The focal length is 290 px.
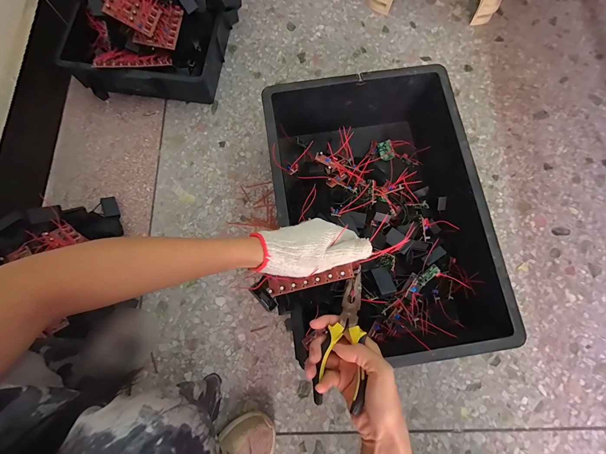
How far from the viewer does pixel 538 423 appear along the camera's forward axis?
0.57 metres

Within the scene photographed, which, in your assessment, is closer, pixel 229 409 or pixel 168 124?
pixel 229 409

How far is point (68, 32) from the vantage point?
2.197 ft

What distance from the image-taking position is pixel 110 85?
0.68 m

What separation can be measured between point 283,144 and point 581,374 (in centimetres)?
80.7

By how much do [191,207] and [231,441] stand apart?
0.48 meters

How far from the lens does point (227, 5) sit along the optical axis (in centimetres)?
66.5

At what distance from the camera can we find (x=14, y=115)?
59.4 cm

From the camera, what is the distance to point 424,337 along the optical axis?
0.53 m

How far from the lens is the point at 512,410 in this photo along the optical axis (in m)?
0.57

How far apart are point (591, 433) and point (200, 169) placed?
993 millimetres

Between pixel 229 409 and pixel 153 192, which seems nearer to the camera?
pixel 229 409

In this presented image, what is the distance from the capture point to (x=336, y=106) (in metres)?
0.61

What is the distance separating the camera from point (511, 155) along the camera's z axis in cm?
70.8

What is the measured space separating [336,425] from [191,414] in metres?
0.42

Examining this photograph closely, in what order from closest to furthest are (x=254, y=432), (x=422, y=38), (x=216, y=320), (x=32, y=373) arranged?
(x=32, y=373), (x=254, y=432), (x=216, y=320), (x=422, y=38)

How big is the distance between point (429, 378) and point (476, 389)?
96mm

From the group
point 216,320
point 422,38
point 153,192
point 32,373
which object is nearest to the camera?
point 32,373

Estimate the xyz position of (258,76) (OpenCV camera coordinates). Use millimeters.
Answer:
(-118, -396, 752)

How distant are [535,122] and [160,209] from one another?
0.96 metres

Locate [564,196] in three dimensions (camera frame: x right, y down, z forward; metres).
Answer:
(0.626, -0.072, 0.683)

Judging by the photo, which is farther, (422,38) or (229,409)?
(422,38)

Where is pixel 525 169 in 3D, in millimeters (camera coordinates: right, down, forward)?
(543, -142, 699)
